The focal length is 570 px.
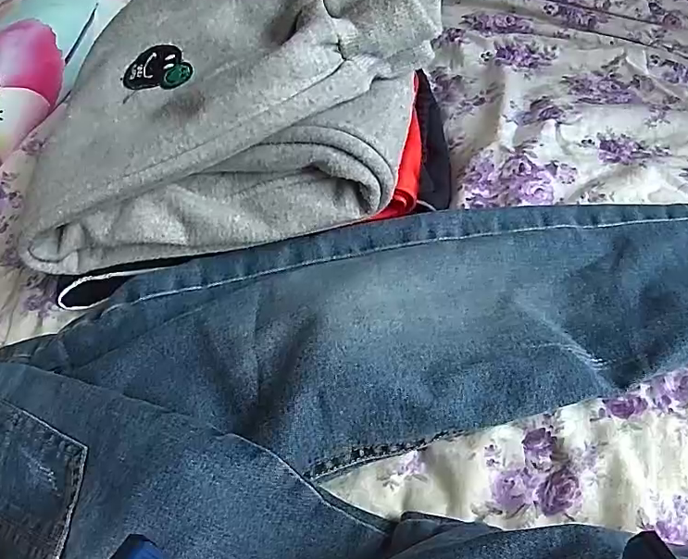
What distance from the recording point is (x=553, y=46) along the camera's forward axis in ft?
1.560

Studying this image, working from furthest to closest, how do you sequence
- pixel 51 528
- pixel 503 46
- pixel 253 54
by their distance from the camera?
pixel 503 46 → pixel 253 54 → pixel 51 528

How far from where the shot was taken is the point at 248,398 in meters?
0.252

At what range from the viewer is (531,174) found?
0.354 metres

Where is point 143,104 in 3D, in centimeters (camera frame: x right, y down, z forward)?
(-11.7, -10.6, 31.0)

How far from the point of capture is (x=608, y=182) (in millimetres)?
345

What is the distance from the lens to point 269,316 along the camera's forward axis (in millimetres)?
265

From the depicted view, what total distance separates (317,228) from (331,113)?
0.201 feet

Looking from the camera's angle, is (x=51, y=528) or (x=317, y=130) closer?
(x=51, y=528)

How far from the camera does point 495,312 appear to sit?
0.909 feet

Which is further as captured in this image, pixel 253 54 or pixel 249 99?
pixel 253 54

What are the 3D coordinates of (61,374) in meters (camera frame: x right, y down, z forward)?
(-0.147, 0.043, 0.267)

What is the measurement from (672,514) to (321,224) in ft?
0.728

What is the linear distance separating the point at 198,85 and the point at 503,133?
21.8cm

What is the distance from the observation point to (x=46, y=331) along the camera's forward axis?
1.153 feet

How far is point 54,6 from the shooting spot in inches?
22.53

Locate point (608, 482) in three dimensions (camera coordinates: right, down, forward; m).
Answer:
(0.116, 0.086, 0.218)

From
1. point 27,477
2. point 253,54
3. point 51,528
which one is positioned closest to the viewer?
point 51,528

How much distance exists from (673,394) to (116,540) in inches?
10.25

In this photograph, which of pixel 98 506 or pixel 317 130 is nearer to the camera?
pixel 98 506

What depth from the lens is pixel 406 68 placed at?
29.4cm

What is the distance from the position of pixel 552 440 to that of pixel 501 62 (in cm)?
35.9

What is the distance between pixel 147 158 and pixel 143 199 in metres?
0.034
